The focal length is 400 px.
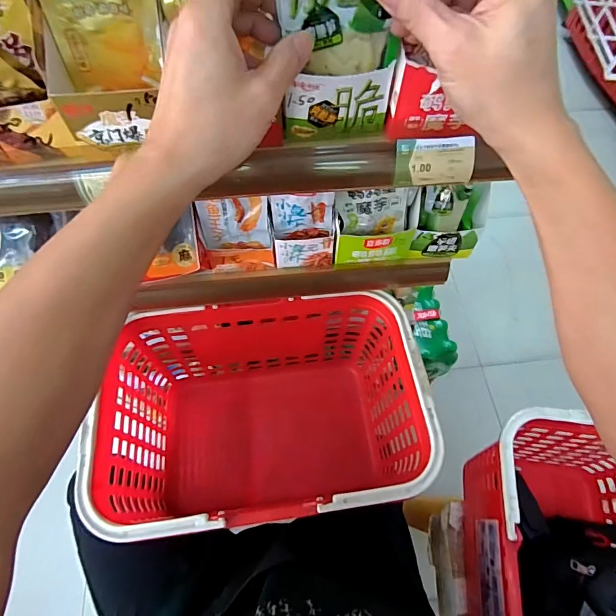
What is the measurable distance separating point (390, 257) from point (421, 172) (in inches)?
6.48

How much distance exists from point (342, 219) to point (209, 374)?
0.443 metres

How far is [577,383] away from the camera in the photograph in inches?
10.83

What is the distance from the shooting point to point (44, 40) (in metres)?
0.293

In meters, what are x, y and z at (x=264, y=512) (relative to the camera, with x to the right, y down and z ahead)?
(-0.051, 0.235, 0.456)

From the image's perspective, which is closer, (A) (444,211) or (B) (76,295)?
(B) (76,295)

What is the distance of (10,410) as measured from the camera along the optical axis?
0.203 metres

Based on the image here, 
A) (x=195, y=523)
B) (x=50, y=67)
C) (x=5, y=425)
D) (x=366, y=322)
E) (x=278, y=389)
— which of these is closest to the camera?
(x=5, y=425)

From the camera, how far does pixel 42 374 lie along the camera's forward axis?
8.33 inches

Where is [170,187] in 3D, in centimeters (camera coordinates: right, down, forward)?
(-8.0, -7.0, 23.2)

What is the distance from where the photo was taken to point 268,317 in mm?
626

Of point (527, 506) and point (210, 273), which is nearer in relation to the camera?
point (210, 273)

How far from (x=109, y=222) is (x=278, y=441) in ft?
1.900

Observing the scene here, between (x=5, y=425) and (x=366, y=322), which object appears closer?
(x=5, y=425)

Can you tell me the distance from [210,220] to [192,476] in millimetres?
469

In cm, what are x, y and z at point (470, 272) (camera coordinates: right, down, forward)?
(55.3, -12.1, 134.3)

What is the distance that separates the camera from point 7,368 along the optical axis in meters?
0.202

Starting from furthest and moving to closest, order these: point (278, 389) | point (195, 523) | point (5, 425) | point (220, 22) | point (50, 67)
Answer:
point (278, 389) > point (195, 523) > point (50, 67) > point (220, 22) > point (5, 425)

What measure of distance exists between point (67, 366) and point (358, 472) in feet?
1.928

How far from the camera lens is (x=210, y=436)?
72.5 cm

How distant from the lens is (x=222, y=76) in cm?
22.9

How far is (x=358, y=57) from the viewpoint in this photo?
0.960ft

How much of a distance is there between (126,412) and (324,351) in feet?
1.107
